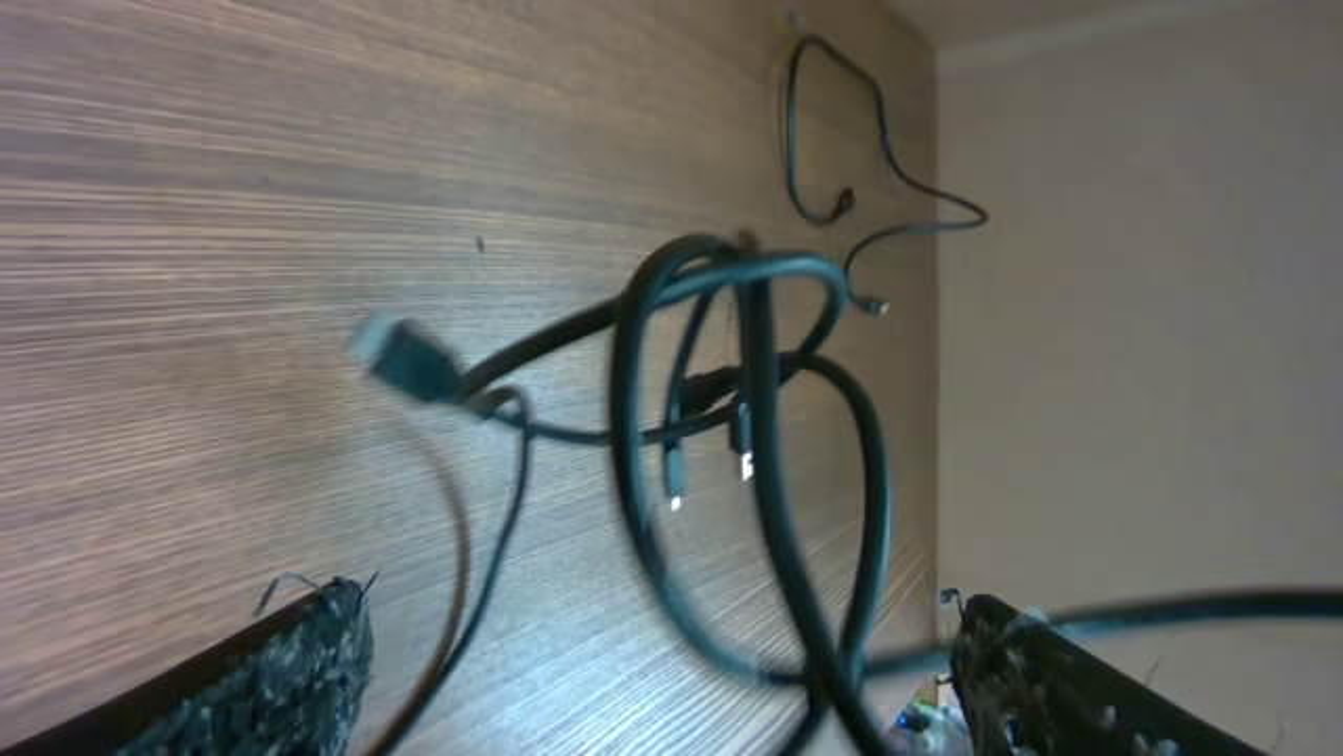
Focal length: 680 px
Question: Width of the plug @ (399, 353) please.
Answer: about 2.7 centimeters

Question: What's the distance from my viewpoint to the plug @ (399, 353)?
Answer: about 29.0 centimeters

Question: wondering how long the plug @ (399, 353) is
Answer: about 5.2 centimeters

